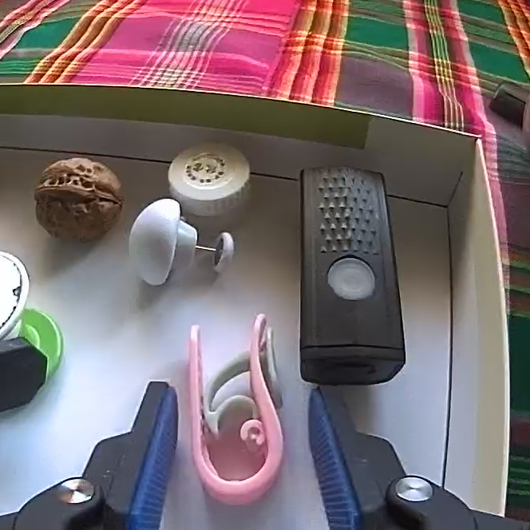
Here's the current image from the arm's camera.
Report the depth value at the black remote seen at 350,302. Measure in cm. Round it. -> 12 centimetres
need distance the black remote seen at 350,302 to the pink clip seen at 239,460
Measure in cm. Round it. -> 5 centimetres
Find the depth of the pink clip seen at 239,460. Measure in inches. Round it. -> 4 inches
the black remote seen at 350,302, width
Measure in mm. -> 26 millimetres
